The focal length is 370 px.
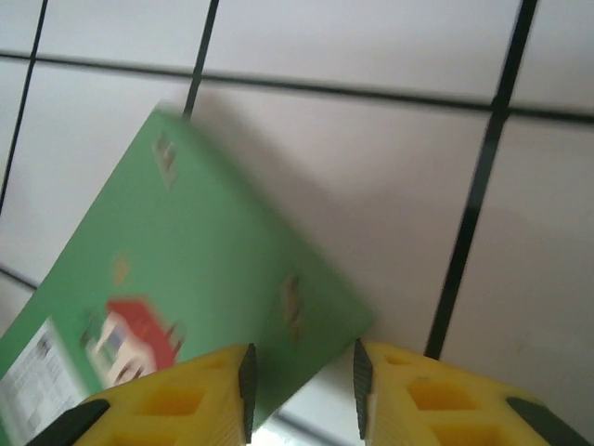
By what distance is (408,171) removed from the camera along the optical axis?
0.328 feet

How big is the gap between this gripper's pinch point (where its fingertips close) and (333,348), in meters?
0.009

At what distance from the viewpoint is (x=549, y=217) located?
0.284 ft

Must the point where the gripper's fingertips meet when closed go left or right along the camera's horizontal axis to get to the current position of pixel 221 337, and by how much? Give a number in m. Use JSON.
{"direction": "left", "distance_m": 0.023}

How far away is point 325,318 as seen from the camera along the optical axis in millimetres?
91

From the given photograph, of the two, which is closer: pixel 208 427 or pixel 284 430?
pixel 208 427

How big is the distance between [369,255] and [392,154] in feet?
0.095

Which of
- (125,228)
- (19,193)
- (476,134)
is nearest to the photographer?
(476,134)

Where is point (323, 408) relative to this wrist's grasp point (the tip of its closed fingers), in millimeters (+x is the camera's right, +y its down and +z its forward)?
(6, 18, 12)

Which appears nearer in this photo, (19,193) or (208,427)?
(208,427)

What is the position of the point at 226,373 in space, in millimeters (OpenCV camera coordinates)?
(-14, 30, 74)

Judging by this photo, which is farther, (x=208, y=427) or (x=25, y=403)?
(x=25, y=403)

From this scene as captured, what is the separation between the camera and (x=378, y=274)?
102mm

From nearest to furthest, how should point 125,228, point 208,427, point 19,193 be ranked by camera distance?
point 208,427, point 125,228, point 19,193

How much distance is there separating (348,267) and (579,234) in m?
0.056

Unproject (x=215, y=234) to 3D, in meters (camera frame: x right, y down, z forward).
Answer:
(-0.023, 0.002, 0.105)

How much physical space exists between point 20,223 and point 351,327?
0.534 feet

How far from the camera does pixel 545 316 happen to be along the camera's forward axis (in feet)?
0.281

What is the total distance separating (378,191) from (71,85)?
14.3 centimetres

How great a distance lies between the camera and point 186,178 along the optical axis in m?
0.111

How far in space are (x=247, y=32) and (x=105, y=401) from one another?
11.5cm

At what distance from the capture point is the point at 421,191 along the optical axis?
98mm

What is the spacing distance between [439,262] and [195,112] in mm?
95

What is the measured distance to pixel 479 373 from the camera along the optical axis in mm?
90

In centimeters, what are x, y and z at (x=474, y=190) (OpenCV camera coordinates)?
(4.5, -0.9, 9.3)

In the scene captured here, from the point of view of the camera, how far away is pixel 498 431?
0.056 m

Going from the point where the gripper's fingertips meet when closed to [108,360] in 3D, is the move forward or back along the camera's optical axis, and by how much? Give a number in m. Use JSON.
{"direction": "forward", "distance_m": 0.025}
